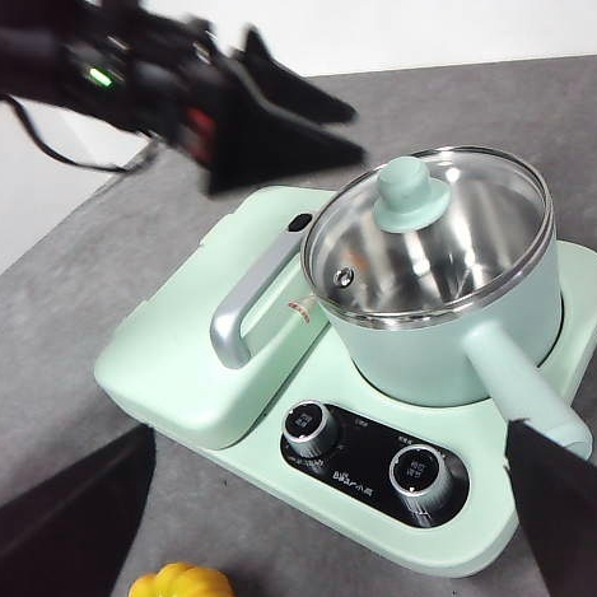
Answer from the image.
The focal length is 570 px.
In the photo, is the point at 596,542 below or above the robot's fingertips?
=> Below.
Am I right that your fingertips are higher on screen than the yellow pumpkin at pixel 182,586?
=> Yes.
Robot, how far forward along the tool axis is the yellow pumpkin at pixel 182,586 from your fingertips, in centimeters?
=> 16.2 centimeters.
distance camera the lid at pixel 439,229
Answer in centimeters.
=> 34.3 centimeters.
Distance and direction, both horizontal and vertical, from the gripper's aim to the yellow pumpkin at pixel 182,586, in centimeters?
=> 9.0 centimeters left and 21.7 centimeters down.
